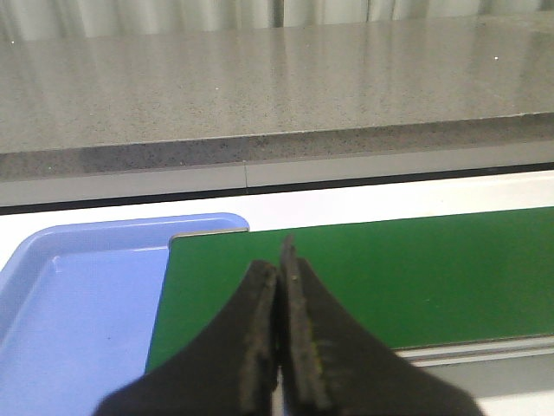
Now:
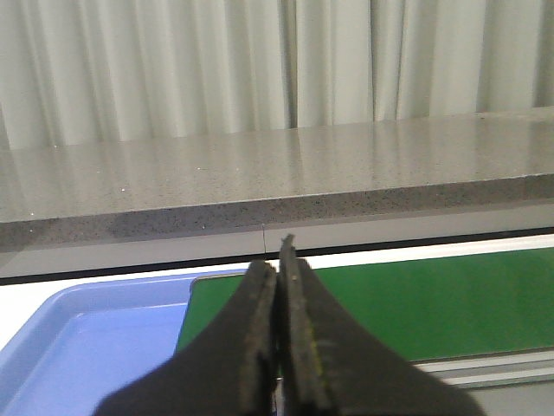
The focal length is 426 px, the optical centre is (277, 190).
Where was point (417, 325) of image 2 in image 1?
[397, 303]
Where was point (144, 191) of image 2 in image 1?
[115, 116]
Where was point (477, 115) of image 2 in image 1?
[479, 19]
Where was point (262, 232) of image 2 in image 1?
[243, 168]
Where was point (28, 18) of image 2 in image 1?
out of view
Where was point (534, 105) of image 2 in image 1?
[540, 7]
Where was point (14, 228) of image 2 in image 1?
out of view
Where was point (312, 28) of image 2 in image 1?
out of view
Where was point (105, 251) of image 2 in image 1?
[77, 185]
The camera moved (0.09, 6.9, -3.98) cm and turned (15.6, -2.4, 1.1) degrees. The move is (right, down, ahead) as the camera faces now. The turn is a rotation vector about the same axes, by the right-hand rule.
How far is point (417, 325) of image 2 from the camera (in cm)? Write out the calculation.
Match in image 1: (397, 303)
Lens distortion: small
With the camera's turn undone = (397, 303) rotated by (-15.6, 2.4, -1.1) degrees = (436, 440)
Parallax in y = 440 - 325 = 115 px
Pixels from centre = 440 - 190 = 250 px
Depth = (focal length * move down - pixels from centre * move ahead) / parallax = (426 * 6.9 - 250 * (-3.98)) / 115 = (2939.4 - (-995)) / 115 = 3934.4 / 115 = 34.2 cm
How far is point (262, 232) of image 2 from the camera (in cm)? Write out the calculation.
Match in image 1: (243, 168)
Lens distortion: small
With the camera's turn undone = (243, 168) rotated by (-15.6, 2.4, -1.1) degrees = (261, 286)
Parallax in y = 286 - 232 = 54 px
Pixels from centre = 286 - 190 = 96 px
Depth = (focal length * move down - pixels from centre * move ahead) / parallax = (426 * 6.9 - 96 * (-3.98)) / 54 = (2939.4 - (-382.08)) / 54 = 3321.48 / 54 = 61.5 cm
